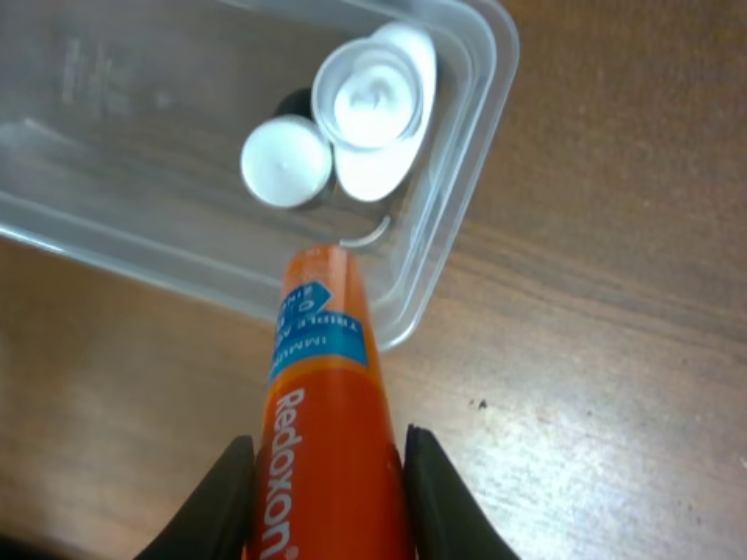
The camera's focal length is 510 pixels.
Query: Adding atmospheric haze in post, where far objects fade toward gray, which of the white cap seen at (288, 148) or the bottle seen at (330, 511) would keep more of its original color?
Result: the bottle
Query: If this were one lens of a stereo pair, which would show the smaller disparity between left and right images: the white cap seen at (288, 148) or the bottle seen at (330, 511)?
Result: the white cap
Query: After a quarter turn clockwise of the image, which of the white cap seen at (288, 148) or the bottle seen at (330, 511) lies closer to the right edge?
Result: the white cap
